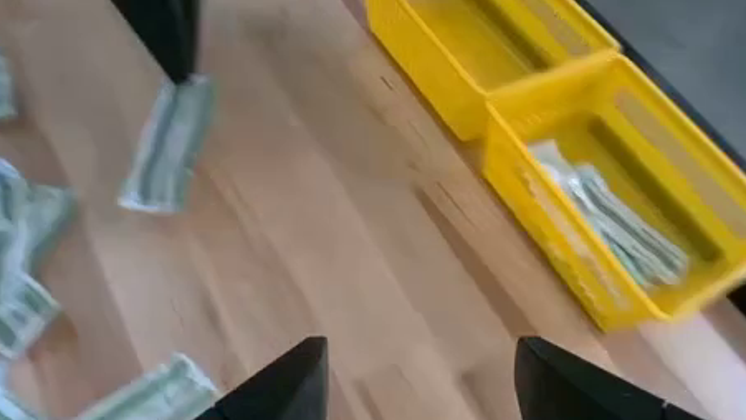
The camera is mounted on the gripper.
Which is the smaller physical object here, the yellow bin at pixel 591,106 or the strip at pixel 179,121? strip
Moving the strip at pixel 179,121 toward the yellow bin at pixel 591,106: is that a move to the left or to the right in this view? right
